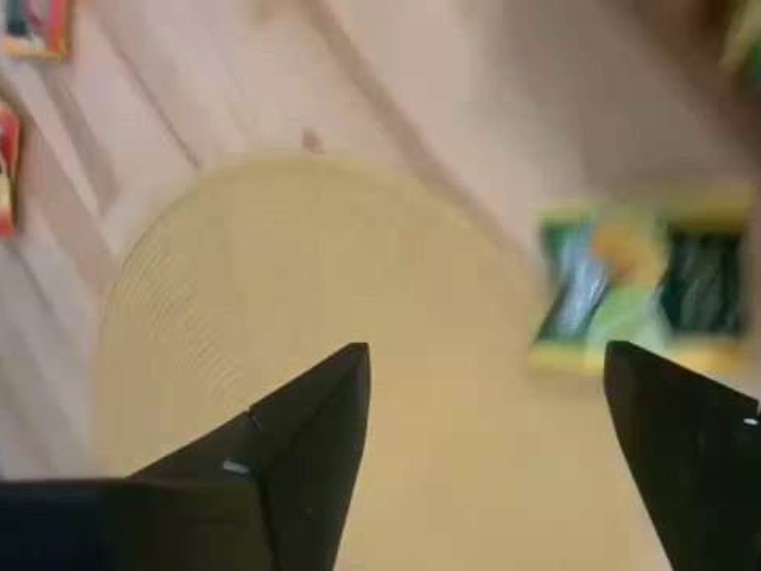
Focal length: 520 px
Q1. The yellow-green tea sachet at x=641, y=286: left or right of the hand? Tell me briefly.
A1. It's right for the yellow-green tea sachet at x=641, y=286.

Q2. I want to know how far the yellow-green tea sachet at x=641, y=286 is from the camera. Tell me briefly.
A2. 20.4 centimetres from the camera.

